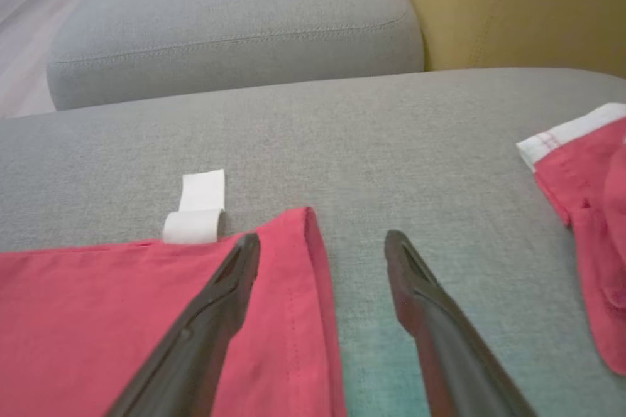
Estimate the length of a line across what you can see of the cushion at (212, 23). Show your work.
Real size ≈ 50.4 cm
Edge pixels: (53, 41), (409, 2)
Size in pixels = √((409 - 53)² + (41 - 2)²) = 358 px
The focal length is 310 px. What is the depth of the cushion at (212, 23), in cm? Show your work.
Depth = focal length × real size / size in pixels = 310 × 50.4 / 358 = 43.6 cm
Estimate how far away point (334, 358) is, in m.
0.125
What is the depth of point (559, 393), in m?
0.118
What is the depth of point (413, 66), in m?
0.448
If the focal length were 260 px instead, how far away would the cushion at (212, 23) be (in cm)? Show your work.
Depth = focal length × real size / size in pixels = 260 × 50.4 / 358 = 36.6 cm
